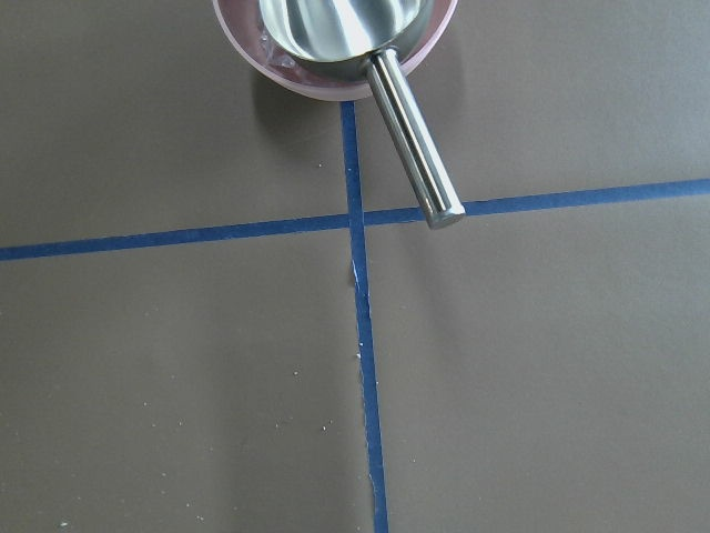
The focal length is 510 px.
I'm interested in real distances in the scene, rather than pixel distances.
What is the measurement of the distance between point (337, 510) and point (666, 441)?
225 millimetres

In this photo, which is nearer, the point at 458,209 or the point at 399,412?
the point at 458,209

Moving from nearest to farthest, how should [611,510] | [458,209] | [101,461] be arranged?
[458,209]
[611,510]
[101,461]

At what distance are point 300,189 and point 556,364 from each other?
21.4 cm

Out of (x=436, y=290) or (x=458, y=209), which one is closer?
(x=458, y=209)

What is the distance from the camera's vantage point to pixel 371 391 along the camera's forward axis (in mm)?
356

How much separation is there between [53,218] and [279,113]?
0.186 m

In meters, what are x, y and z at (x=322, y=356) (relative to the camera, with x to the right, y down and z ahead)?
(-0.024, 0.065, 0.361)

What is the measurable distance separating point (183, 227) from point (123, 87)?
116 millimetres

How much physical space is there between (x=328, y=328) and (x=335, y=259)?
49 millimetres

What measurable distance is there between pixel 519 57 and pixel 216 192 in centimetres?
23.4

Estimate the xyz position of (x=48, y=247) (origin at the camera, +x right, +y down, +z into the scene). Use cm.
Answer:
(-23.0, -1.3, 38.3)

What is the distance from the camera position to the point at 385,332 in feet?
1.173

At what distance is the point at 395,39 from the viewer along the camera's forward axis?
0.276 metres

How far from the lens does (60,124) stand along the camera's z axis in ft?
1.267

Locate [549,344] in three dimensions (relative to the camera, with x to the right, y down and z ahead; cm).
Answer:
(13.1, 5.4, 34.7)

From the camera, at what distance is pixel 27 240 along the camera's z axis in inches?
15.15

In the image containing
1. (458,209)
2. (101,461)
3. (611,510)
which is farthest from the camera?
(101,461)

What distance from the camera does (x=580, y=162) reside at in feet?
1.149

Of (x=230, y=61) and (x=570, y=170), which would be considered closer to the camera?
(x=570, y=170)

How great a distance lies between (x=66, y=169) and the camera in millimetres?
384

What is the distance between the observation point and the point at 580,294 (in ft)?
1.137

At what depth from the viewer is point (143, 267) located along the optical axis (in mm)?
375
